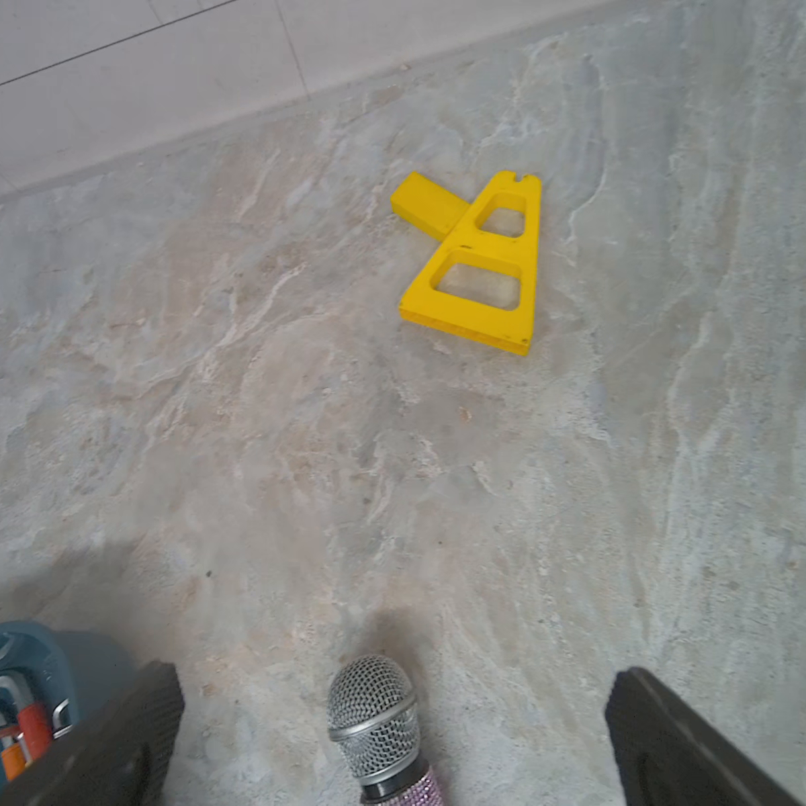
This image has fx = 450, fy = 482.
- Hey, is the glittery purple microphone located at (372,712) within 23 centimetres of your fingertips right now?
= yes
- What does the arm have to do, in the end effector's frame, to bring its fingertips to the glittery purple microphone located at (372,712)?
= 1.3 centimetres left, 13.8 centimetres down, 8.1 centimetres forward
